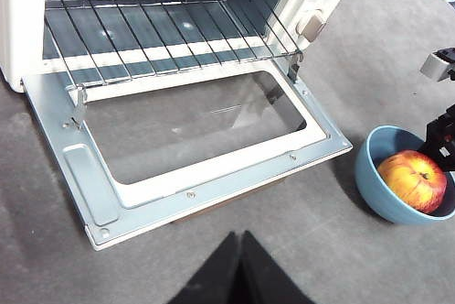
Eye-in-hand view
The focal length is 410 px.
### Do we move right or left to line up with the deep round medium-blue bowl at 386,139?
The answer is right.

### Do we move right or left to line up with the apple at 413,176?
The answer is right.

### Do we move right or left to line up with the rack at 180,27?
The answer is left.

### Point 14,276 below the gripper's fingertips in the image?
Yes.

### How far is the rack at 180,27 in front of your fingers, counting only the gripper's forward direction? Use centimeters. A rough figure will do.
Looks like 41 centimeters.

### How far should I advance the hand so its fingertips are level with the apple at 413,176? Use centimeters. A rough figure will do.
The apple at 413,176: 29 centimeters.

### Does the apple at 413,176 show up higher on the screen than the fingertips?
Yes.

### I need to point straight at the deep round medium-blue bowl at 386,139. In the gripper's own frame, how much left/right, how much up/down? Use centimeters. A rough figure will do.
It's 17 centimeters right and 10 centimeters down.

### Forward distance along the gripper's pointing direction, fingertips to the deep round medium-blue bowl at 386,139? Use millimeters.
Still 355 millimeters.

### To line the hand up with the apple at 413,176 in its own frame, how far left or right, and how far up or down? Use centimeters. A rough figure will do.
Move 18 centimeters right and 11 centimeters down.

